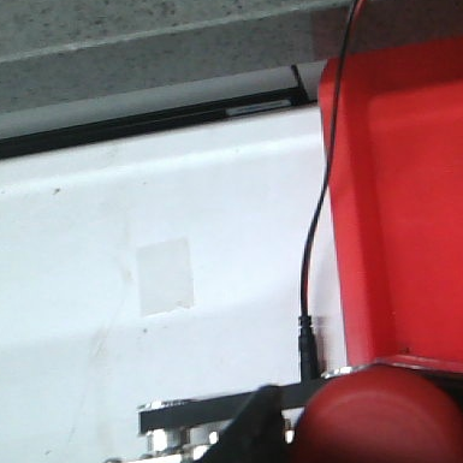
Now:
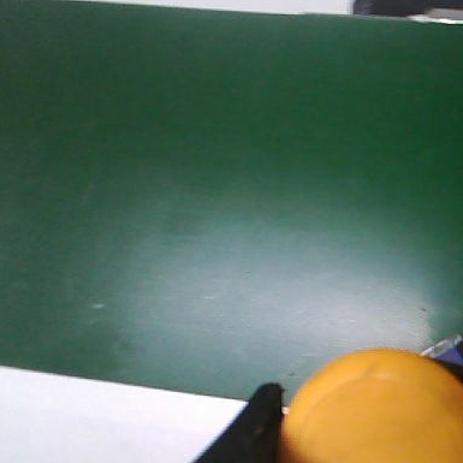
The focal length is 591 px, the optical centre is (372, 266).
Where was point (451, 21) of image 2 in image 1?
hidden
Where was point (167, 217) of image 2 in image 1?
out of view
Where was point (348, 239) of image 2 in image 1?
out of view
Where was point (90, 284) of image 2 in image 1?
out of view
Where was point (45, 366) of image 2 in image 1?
out of view
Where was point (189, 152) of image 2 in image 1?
out of view
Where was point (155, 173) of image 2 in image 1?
out of view
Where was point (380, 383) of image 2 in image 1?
moved
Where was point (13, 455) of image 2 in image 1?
out of view
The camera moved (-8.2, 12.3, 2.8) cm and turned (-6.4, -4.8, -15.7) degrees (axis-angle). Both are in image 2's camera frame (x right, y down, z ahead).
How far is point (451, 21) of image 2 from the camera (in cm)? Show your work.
In image 1: hidden, so can't triangulate
Estimated depth ≈ 22.4 cm
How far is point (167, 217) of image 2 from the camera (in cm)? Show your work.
In image 1: out of view, so can't triangulate
Estimated depth ≈ 22.7 cm
